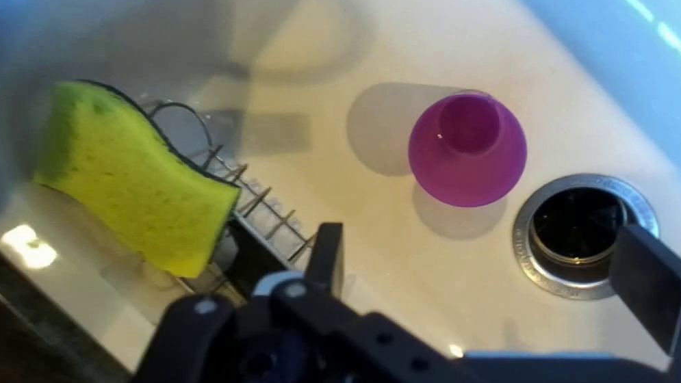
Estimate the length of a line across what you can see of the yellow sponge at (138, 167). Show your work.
Actual size ≈ 6.6 cm
Edge pixels: (98, 221), (162, 135)
Size in pixels = sqrt((162 - 98)^2 + (221 - 135)^2) = 107 px
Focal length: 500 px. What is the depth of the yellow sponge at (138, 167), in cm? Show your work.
Depth = focal length * actual size / size in pixels = 500 * 6.6 / 107 = 30.8 cm
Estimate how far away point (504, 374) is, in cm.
9.1
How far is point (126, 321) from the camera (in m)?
0.297
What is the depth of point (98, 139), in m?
0.286
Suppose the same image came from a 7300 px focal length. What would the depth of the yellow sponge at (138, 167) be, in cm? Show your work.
Depth = focal length * actual size / size in pixels = 7300 * 6.6 / 107 = 450.3 cm
